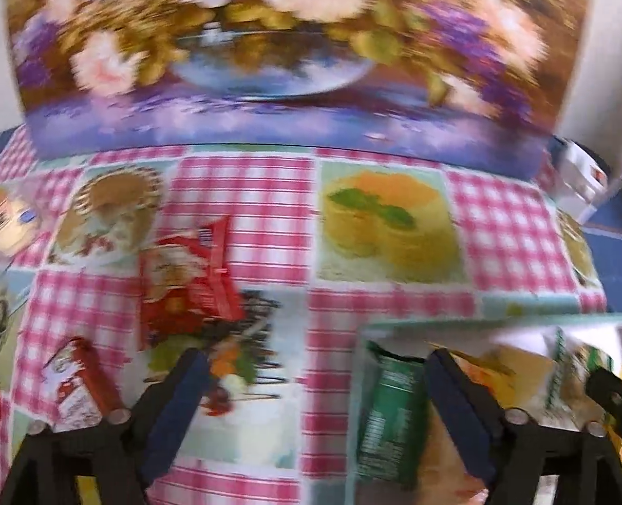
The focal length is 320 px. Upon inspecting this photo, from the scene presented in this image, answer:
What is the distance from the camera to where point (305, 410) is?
172 millimetres

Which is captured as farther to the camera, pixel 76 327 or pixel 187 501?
pixel 76 327

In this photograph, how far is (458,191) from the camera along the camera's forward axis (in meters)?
0.263

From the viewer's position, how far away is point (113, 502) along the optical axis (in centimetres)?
4.0

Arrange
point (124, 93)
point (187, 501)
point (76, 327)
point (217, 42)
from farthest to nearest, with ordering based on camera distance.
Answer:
point (124, 93)
point (217, 42)
point (76, 327)
point (187, 501)

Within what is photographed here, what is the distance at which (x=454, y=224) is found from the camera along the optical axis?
0.243 metres

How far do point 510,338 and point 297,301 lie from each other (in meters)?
0.158

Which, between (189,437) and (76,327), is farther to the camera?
(76,327)

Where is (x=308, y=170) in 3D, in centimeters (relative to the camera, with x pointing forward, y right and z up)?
(26.6, -0.2, 7.1)

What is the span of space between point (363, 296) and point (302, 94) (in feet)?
0.567

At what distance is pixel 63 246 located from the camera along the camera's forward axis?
0.730ft

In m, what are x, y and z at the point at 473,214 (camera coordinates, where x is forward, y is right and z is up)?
(0.250, 0.143, 0.035)

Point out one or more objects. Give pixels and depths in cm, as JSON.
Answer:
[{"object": "small red box", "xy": [75, 377], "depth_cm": 14.8}, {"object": "teal-edged tray", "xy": [495, 325], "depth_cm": 18.1}, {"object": "green packet", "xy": [388, 419], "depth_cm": 14.6}]

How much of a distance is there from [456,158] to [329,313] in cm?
19.7

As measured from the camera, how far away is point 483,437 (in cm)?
6.4

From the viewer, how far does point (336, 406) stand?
17.4 cm

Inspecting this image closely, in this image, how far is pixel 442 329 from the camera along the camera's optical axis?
0.178 metres

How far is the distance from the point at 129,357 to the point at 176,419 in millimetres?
134
